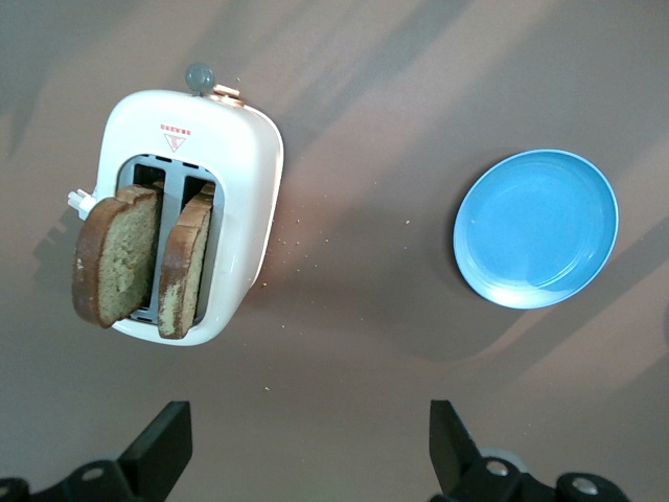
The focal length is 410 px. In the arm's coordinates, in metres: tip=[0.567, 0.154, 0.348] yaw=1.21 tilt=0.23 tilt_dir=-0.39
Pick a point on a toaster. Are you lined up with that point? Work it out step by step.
Toaster: pixel (235, 157)
Where the gripper would land: (330, 215)
Gap right in the picture ≈ -0.071 m
Gap up in the picture ≈ 0.086 m
Picture right, in the arm's axes = (cos(yaw), sin(yaw)) = (cos(1.21), sin(1.21)) = (0.353, 0.936)
Picture up, in the arm's axes = (-sin(yaw), cos(yaw)) = (-0.936, 0.353)
Move = gap right × picture right + gap up × picture up = -0.071 × (0.353, 0.936) + 0.086 × (-0.936, 0.353) = (-0.106, -0.036) m
Goal = tip + move = (0.567, 0.154) + (-0.106, -0.036) = (0.461, 0.118) m
Distance to move = √((-0.106)² + (-0.036)²) = 0.112 m
Lined up (within 0.02 m)? 0.112 ≥ 0.02, so no
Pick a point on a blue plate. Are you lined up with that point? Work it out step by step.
Blue plate: pixel (536, 227)
Where the gripper would land: (330, 215)
Gap right in the picture ≈ 0.258 m
Gap up in the picture ≈ -0.020 m
Picture right, in the arm's axes = (cos(yaw), sin(yaw)) = (cos(1.21), sin(1.21)) = (0.353, 0.936)
Picture up, in the arm's axes = (-sin(yaw), cos(yaw)) = (-0.936, 0.353)
Move = gap right × picture right + gap up × picture up = 0.258 × (0.353, 0.936) + (-0.020) × (-0.936, 0.353) = (0.110, 0.234) m
Goal = tip + move = (0.567, 0.154) + (0.110, 0.234) = (0.677, 0.388) m
Distance to move = √(0.110² + 0.234²) = 0.259 m
Lined up (within 0.02 m)? 0.259 ≥ 0.02, so no
